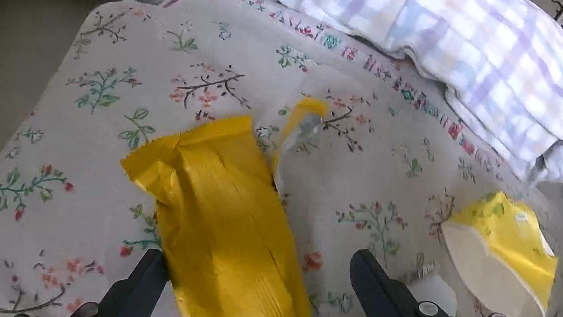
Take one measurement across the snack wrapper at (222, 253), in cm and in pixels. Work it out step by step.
Real size ≈ 5.7 cm
Opposite edges: (169, 274), (290, 228)
Size in the image = √((290 − 169)² + (274 − 228)²) = 129 px
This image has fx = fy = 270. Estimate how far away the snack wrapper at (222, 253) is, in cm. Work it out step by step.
Distance from the camera = focal length × real size / size in the image = 270 × 5.7 / 129 = 11.9 cm
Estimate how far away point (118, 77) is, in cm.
16.1
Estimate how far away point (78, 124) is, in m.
0.138
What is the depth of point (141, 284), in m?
0.084
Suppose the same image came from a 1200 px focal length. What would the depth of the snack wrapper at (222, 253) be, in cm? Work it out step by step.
Distance from the camera = focal length × real size / size in the image = 1200 × 5.7 / 129 = 53.0 cm
